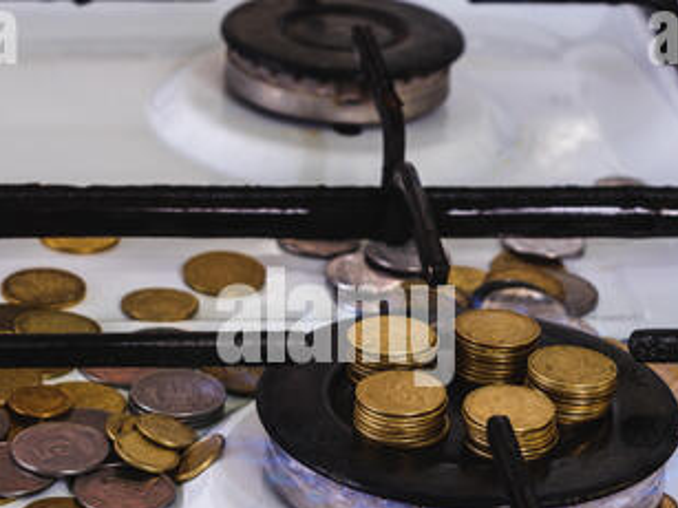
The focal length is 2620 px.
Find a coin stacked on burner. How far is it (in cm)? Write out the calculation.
Position in the image: (575, 381)
Opposite edges: (531, 356), (610, 403)
Apparent span = √((610 - 531)² + (403 - 356)²) = 92 px
Actual span ≈ 2.2 cm
Distance from the camera = focal length × actual span / apparent span = 2620 × 2.2 / 92 = 62.7 cm
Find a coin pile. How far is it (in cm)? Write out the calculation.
Position in the image: (520, 416)
Opposite edges: (464, 409), (557, 431)
Apparent span = √((557 - 464)² + (431 - 409)²) = 96 px
Actual span ≈ 2.2 cm
Distance from the camera = focal length × actual span / apparent span = 2620 × 2.2 / 96 = 60.0 cm
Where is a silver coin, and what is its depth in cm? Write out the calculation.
Position in the image: (60, 449)
Opposite edges: (12, 449), (109, 449)
Apparent span = 109 - 12 = 97 px
Actual span ≈ 2.3 cm
Distance from the camera = focal length × actual span / apparent span = 2620 × 2.3 / 97 = 62.1 cm
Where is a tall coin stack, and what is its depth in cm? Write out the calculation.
Position in the image: (403, 409)
Opposite edges: (356, 403), (447, 416)
Apparent span = √((447 - 356)² + (416 - 403)²) = 92 px
Actual span ≈ 2.1 cm
Distance from the camera = focal length × actual span / apparent span = 2620 × 2.1 / 92 = 59.8 cm
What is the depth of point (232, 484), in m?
0.625
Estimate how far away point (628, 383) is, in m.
0.642
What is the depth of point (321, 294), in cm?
72.3
